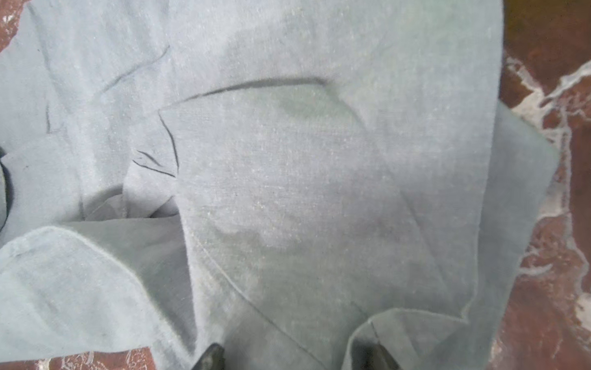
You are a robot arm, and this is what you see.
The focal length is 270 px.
[request] How far is pixel (583, 268) from me, looking through this camera?
[reply] 11.6cm
[request] Which object, pixel (415, 8) or pixel (116, 91), has more distance to the camera?
[reply] pixel (116, 91)
[request] Note to self: check how much farther pixel (62, 318) is from the camera than pixel (520, 44).
[reply] 4.1cm
[request] How far away does pixel (346, 208) sit from the point where this was shot?
[reply] 12.4cm
